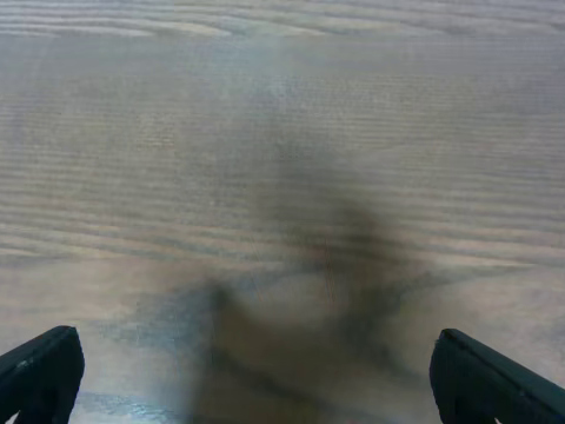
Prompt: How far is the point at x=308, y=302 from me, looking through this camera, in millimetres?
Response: 196 millimetres

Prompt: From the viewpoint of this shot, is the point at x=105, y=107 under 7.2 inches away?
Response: no

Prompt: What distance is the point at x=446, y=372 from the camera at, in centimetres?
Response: 9.1 centimetres

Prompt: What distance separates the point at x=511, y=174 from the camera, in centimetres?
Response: 23.4 centimetres

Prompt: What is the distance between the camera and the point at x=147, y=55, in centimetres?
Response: 27.1 centimetres

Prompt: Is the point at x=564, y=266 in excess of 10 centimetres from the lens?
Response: yes

